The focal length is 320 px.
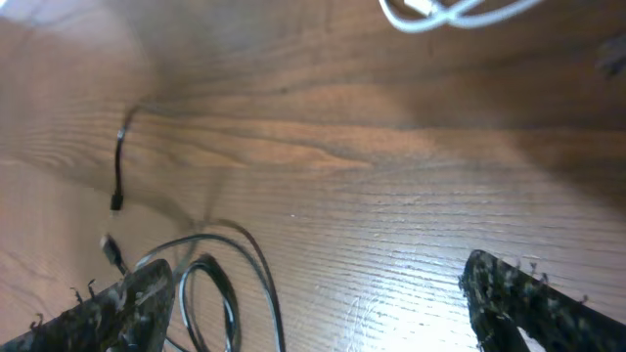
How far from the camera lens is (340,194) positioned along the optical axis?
0.629 feet

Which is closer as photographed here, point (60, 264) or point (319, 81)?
point (319, 81)

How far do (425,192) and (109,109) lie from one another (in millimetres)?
379

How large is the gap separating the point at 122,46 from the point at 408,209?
0.362 m

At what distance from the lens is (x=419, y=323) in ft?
0.541

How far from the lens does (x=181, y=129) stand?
0.289 metres

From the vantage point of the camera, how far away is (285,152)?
217 mm

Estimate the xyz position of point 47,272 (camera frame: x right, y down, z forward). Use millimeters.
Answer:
(-432, 161, 517)

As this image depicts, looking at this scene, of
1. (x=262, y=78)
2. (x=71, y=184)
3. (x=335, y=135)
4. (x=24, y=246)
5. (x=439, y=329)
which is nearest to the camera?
(x=439, y=329)

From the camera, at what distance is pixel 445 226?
157 mm

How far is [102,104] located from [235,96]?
246 millimetres

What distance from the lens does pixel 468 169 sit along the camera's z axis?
0.151 m

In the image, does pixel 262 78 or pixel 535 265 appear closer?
pixel 535 265

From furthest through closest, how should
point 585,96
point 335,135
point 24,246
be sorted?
1. point 24,246
2. point 335,135
3. point 585,96

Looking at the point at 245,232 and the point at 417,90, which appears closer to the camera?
the point at 417,90

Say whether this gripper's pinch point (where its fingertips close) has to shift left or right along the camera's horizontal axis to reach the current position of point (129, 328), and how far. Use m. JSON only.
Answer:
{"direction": "left", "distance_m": 0.047}

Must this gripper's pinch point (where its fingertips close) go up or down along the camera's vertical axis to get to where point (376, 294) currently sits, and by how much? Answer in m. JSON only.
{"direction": "down", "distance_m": 0.033}

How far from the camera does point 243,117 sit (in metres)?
0.241

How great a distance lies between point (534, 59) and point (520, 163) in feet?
0.148

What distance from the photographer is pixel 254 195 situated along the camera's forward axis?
234mm

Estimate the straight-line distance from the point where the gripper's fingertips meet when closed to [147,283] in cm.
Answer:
4.6

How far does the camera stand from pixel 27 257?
0.580 m

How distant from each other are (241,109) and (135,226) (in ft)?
0.651

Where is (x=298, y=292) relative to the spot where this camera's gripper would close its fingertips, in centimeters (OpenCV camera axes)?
(-0.7, 4.4, 11.6)

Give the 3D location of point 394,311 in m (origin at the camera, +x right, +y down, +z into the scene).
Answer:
(0.046, 0.075, 0.173)

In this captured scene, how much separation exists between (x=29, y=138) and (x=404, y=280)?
69.9cm

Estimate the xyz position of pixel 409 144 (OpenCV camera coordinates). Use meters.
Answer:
(0.052, -0.016, 0.167)
